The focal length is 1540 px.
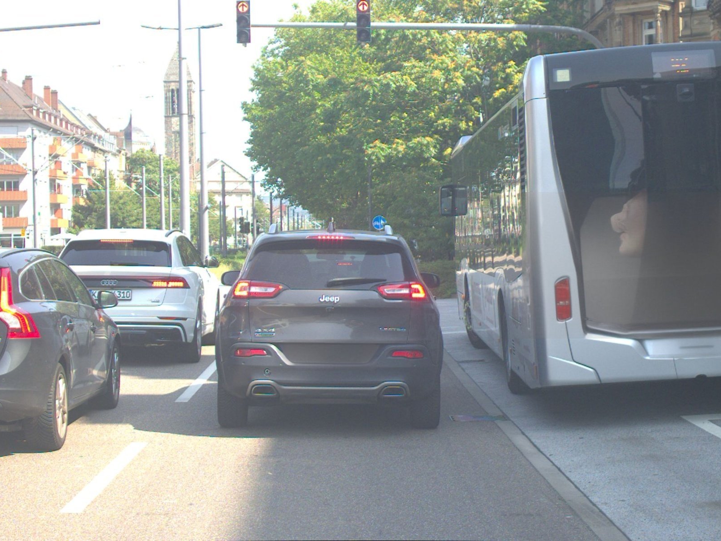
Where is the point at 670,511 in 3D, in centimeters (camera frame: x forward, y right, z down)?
(887, 178, 137)

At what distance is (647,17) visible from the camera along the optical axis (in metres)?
67.9

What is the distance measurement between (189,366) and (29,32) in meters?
12.3

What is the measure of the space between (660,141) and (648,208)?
54cm

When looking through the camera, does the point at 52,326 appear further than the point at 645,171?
No

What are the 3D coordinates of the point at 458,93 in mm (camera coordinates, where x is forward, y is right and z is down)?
(67762, 4315, -7699)

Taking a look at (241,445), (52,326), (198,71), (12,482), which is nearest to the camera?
(12,482)

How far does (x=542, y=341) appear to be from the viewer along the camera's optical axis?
12929 mm

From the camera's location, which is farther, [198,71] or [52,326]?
[198,71]

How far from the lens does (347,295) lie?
11.9 meters

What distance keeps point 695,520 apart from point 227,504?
2.71 meters

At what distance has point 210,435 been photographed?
12386 mm

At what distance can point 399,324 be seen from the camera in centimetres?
1196

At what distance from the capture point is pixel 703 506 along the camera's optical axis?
352 inches

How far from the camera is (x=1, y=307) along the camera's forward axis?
10582 millimetres

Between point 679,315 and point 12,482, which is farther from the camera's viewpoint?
point 679,315

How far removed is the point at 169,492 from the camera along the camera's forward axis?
9345mm

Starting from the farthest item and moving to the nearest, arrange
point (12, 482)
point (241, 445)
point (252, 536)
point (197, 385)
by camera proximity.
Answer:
point (197, 385) → point (241, 445) → point (12, 482) → point (252, 536)

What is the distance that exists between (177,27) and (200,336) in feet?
110

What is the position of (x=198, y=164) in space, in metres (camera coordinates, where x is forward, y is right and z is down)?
(50.57, -5.32, -3.45)

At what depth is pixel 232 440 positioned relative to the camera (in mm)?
11996

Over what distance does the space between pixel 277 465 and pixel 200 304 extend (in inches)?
318

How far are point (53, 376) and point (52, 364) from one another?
22 centimetres
